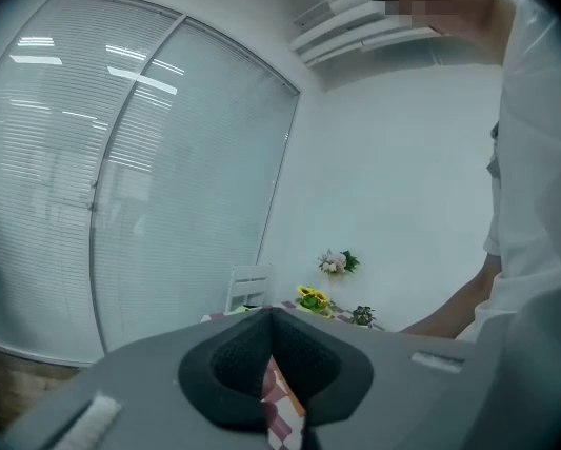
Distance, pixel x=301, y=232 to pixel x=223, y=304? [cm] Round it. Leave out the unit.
81
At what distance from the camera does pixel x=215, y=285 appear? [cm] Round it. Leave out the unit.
98
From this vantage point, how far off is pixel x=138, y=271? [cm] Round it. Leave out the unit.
65
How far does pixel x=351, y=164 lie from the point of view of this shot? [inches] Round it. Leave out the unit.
41
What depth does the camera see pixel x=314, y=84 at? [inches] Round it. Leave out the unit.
48
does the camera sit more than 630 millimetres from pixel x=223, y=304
Yes.
